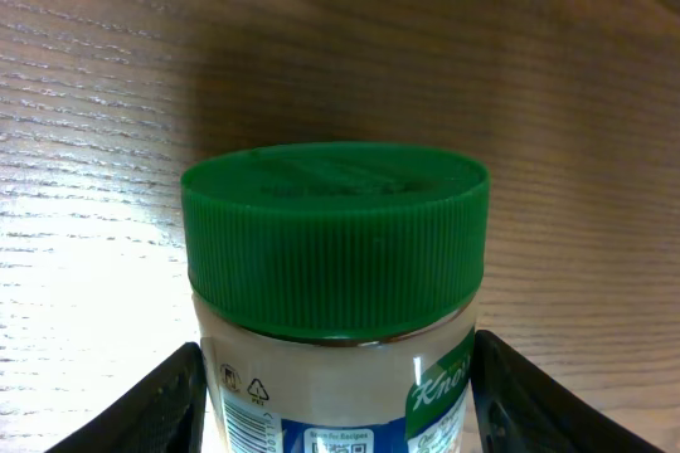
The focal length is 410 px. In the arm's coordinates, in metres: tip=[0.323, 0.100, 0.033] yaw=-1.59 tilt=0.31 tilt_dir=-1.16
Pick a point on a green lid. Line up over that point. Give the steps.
Green lid: at (336, 227)
Where the gripper would land: (327, 374)
Offset right in the image ≈ -0.004 m
Offset up in the image ≈ 0.042 m
Image right, in the arm's axes = (cos(yaw), sin(yaw)) = (cos(-1.59), sin(-1.59)) = (-0.019, -1.000)
Image up, in the arm's axes = (-sin(yaw), cos(yaw)) = (1.000, -0.019)
Move = offset right * image right + offset up * image up = -0.004 * (-0.019, -1.000) + 0.042 * (1.000, -0.019) = (0.042, 0.003) m
New position = tip + move = (0.323, 0.100) + (0.042, 0.003) = (0.365, 0.103) m
Length of the move = sqrt(0.042^2 + 0.003^2) = 0.042 m
Already lined up (within 0.02 m)? 0.042 >= 0.02, so no
